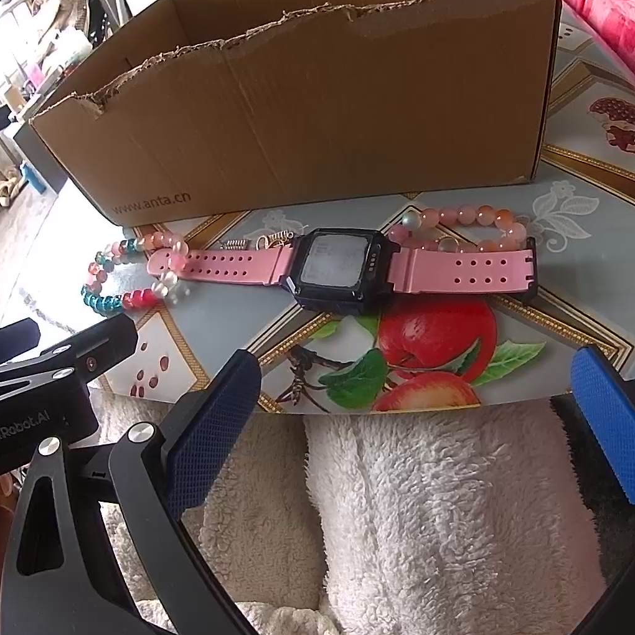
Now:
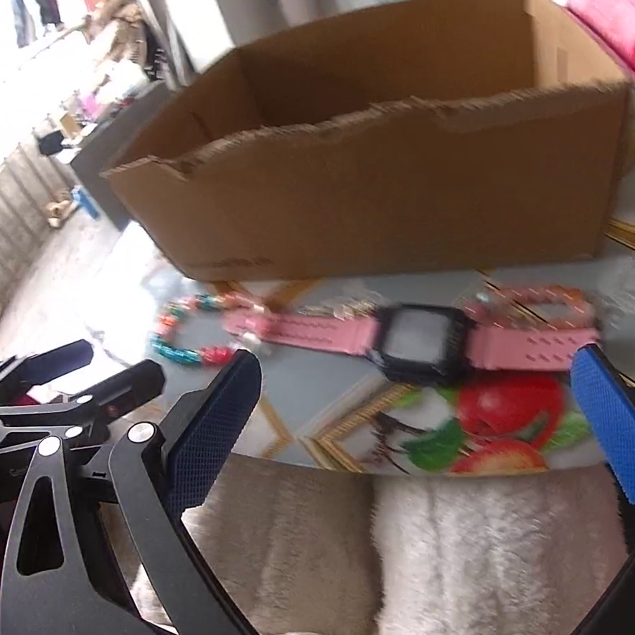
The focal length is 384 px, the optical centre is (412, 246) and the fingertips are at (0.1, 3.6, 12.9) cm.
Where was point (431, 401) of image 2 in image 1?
[351, 330]
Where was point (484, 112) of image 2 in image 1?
[396, 12]
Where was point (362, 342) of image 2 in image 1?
[277, 271]
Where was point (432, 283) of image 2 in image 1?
[354, 209]
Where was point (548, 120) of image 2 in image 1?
[467, 21]
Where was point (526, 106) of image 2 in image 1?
[443, 5]
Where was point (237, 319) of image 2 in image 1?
[160, 260]
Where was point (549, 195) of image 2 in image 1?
[473, 106]
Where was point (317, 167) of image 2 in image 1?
[229, 86]
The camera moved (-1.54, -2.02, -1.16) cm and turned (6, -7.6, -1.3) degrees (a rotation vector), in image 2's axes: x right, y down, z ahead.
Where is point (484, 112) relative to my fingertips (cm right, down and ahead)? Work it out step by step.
In image 1: (396, 12)
Lens distortion: too large to triangulate
Depth by eye ≈ 14.4 cm
Right of the camera ≈ 2.9 cm
Down from the camera ≈ -5.3 cm
From the fingertips = (right, down, depth) - fingertips = (2.9, -5.3, 14.4) - (0.1, 3.6, 12.9) = (2.8, -8.9, 1.5) cm
Is that point where the fingertips would close? no
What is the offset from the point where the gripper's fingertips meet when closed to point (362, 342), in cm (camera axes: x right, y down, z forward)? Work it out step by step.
In image 1: (277, 271)
Lens distortion: small
With the camera's turn undone = (277, 271) rotated by (-6, 7.6, 1.3) degrees = (330, 308)
Shift in y = 308 - 342 = -34 px
Pixels from centre = 308 - 246 = 62 px
Depth = (focal length × move down - pixels from centre × move ahead) / shift = (384 × (-2.02) - 62 × (-1.16)) / (-34) = (-775.68 - (-71.92)) / (-34) = -703.76 / (-34) = 20.7 cm
Right of the camera ≈ -2.8 cm
Down from the camera ≈ 5.3 cm
From the fingertips = (right, down, depth) - fingertips = (-2.8, 5.3, 20.7) - (0.1, 3.6, 12.9) = (-2.9, 1.7, 7.8) cm
Is that point where the fingertips would close? no
